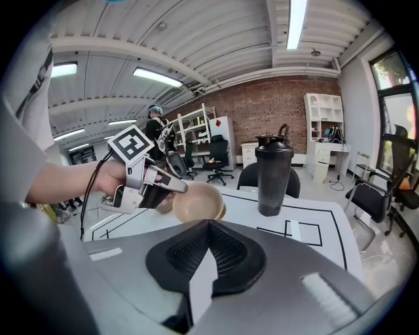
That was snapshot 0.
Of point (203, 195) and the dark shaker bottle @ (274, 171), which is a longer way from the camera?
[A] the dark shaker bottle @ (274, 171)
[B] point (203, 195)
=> B
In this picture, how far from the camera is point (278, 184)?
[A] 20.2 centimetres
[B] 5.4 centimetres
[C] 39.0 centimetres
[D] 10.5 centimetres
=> A
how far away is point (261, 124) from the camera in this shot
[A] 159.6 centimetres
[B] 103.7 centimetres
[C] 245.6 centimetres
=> C
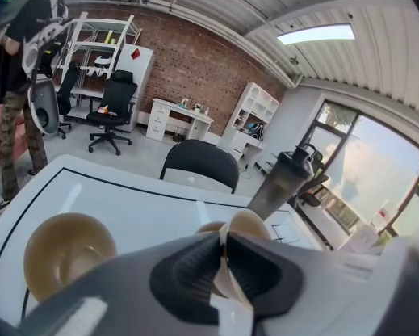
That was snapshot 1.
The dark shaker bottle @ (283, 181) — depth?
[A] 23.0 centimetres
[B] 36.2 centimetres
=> A
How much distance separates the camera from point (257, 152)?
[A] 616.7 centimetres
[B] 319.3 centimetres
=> B
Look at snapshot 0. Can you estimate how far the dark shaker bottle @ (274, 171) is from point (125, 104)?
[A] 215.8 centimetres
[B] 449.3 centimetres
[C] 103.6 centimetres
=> B
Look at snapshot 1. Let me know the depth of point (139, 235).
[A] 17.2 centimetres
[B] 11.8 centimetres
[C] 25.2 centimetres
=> A
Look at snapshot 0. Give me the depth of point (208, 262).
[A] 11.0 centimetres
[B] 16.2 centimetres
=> B
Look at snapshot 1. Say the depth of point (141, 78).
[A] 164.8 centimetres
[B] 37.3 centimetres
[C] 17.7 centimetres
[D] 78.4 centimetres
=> A
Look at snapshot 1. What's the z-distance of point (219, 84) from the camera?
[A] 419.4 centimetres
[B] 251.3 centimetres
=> B
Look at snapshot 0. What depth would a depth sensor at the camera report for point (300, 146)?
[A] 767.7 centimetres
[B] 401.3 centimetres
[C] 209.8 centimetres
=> C
